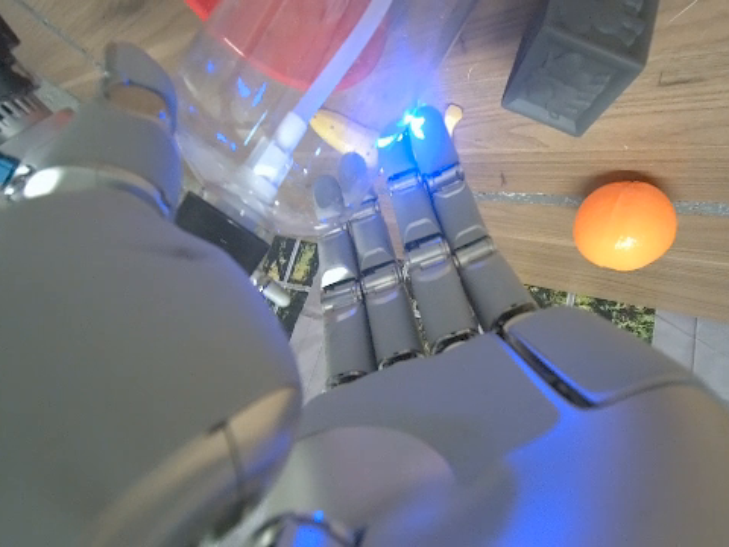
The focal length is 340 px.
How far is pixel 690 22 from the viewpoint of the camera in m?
0.192

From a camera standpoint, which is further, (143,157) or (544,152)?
(544,152)

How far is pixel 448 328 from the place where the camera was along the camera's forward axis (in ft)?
0.348

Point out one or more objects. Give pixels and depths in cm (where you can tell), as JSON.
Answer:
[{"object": "clear bottle", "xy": [268, 137]}, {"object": "red bowl", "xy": [290, 31]}, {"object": "dark grey cube", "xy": [579, 61]}, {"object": "orange", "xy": [623, 224], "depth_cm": 26.8}]

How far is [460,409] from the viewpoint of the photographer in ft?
0.227

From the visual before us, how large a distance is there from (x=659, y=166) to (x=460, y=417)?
0.342m

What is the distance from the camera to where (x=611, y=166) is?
11.99 inches

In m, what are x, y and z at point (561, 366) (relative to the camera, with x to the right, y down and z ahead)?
(0.042, 0.018, 0.070)

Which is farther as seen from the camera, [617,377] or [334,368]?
[334,368]

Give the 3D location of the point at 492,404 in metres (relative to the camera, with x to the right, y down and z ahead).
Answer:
(0.027, 0.025, 0.068)

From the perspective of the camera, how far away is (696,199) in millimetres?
297

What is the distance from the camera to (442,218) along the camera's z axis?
0.129m

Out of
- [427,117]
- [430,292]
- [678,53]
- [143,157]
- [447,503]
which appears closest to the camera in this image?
[447,503]

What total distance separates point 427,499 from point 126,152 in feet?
0.305

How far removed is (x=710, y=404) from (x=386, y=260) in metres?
0.100

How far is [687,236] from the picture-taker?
33.6 cm

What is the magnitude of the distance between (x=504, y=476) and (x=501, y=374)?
0.066 ft

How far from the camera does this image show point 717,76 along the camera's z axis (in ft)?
0.691
